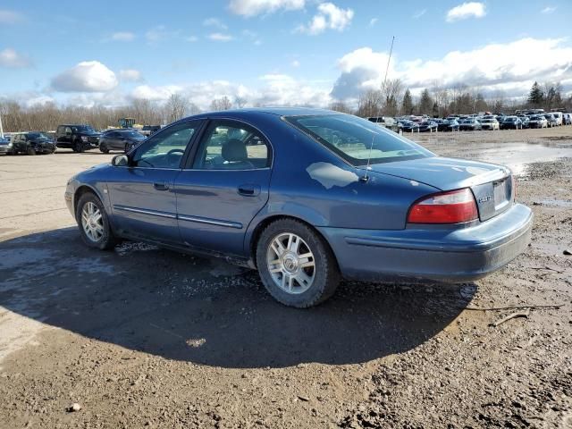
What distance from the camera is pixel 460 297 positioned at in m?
3.81

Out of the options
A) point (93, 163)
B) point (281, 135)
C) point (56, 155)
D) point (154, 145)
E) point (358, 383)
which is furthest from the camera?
point (56, 155)

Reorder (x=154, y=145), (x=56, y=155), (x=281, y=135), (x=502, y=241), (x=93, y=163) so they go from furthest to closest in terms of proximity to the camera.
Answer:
(x=56, y=155), (x=93, y=163), (x=154, y=145), (x=281, y=135), (x=502, y=241)

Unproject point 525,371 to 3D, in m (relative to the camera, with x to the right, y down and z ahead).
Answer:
(1.40, 0.92, 2.69)

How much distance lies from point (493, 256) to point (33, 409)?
290 centimetres

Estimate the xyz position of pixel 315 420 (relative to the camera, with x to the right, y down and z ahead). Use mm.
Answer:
(151, 1039, 2309)

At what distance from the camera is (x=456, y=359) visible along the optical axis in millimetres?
2842

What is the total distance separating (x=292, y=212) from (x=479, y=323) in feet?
5.21

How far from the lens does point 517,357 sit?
2854 mm

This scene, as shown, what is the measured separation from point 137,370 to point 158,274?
1775mm

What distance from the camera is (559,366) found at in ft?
8.93

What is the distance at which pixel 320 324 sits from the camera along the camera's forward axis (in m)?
3.34

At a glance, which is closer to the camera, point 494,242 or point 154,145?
point 494,242

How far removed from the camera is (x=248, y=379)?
2697 millimetres

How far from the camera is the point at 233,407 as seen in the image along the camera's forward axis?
2.42 metres

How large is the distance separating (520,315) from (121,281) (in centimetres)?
346

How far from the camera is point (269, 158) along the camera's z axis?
12.1 ft

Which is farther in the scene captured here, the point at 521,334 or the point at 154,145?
the point at 154,145

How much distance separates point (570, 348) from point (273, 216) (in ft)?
7.22

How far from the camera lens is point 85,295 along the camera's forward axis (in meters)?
4.04

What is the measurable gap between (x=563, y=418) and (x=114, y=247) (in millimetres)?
4662

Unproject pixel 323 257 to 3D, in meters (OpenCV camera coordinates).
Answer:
(0.28, 0.32, 3.37)

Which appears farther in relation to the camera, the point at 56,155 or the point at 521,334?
the point at 56,155
